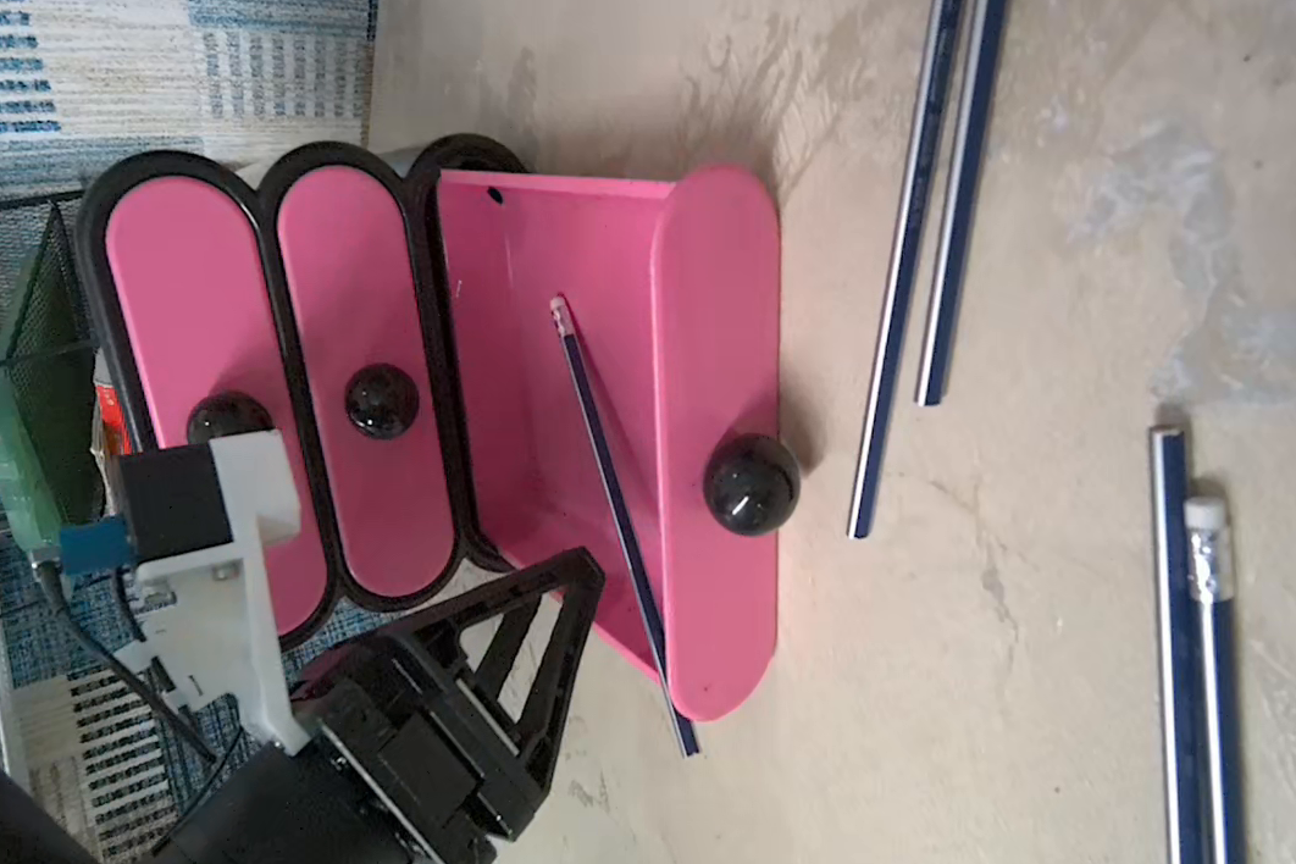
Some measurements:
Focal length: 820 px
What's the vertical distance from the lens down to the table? 18.0 centimeters.
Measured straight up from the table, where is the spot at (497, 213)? 1.9 centimeters.
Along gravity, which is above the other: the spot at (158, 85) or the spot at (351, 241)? The spot at (158, 85).
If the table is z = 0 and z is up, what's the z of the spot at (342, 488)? 11.6 centimeters.
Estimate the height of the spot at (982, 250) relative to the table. 0.0 centimeters.
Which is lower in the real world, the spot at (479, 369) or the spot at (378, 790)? The spot at (479, 369).
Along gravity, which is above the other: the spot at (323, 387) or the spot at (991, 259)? The spot at (323, 387).
